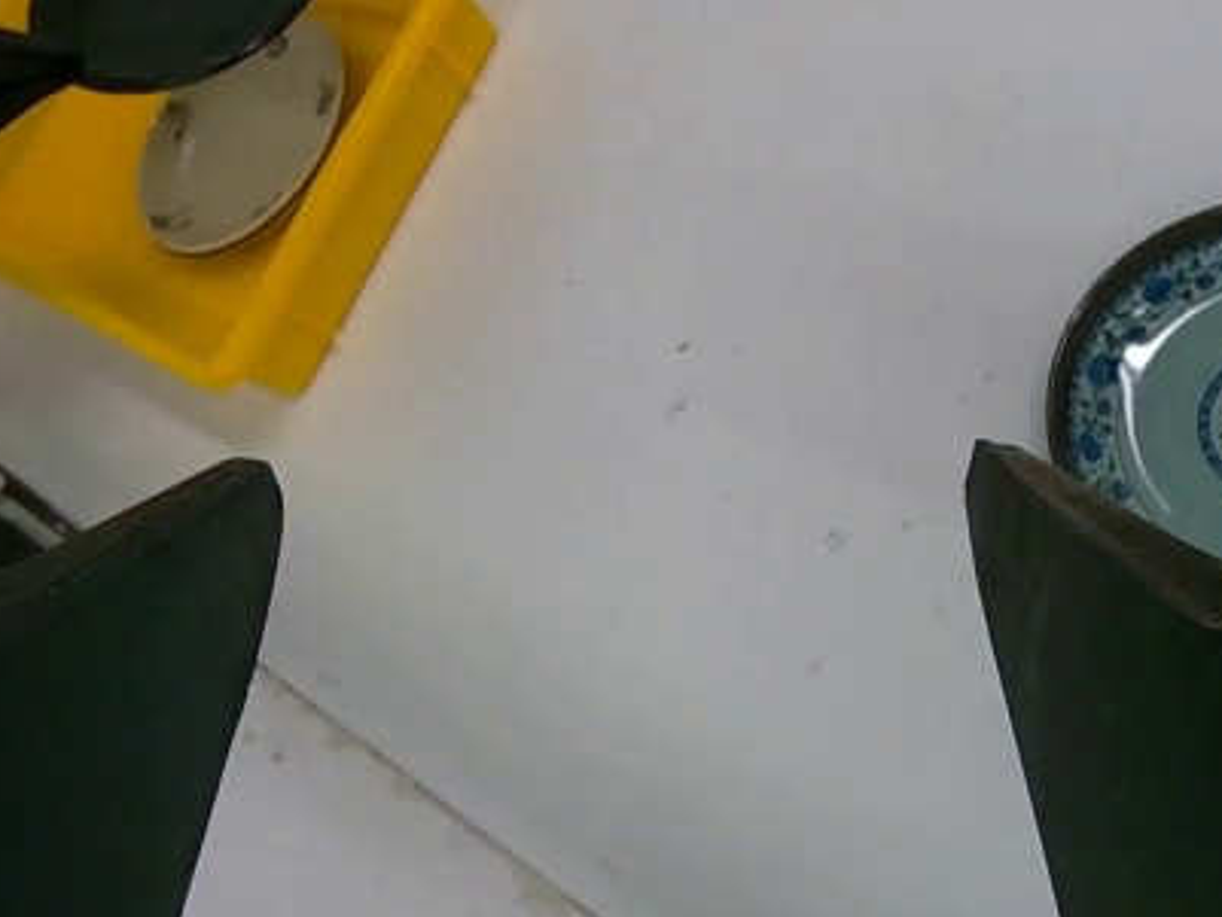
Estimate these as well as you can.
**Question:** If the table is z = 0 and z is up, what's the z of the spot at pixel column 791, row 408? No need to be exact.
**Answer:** Approx. 0 inches.

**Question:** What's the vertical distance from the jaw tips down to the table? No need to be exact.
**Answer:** Approx. 12 inches.

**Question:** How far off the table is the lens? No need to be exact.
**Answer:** Approx. 17 inches.

